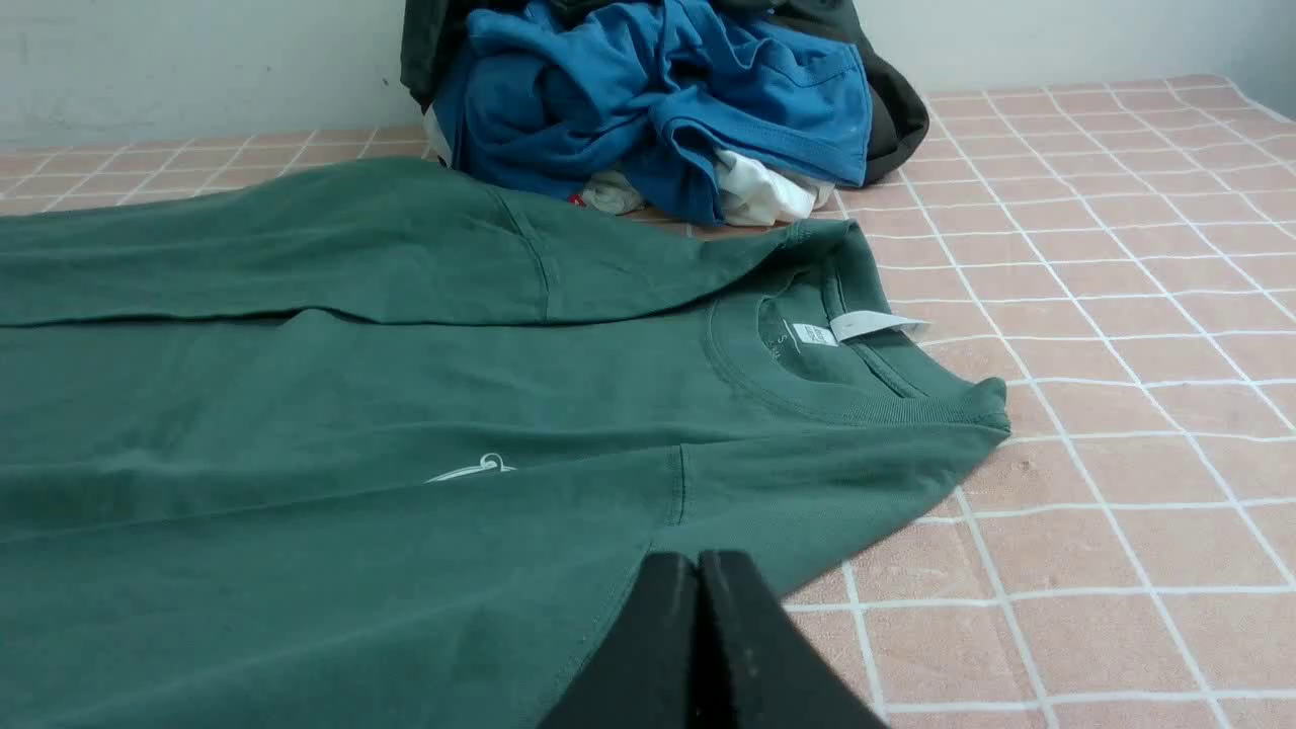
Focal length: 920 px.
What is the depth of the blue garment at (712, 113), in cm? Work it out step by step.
True size ≈ 24.4 cm
Edges: (454, 67), (867, 141)
Size in pixels = sqrt((867 - 454)^2 + (141 - 67)^2) = 420 px
Distance = focal length * true size / size in pixels = 920 * 24.4 / 420 = 53.4 cm
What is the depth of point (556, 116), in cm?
51.3
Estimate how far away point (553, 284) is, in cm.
47.3
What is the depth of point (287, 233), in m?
0.493
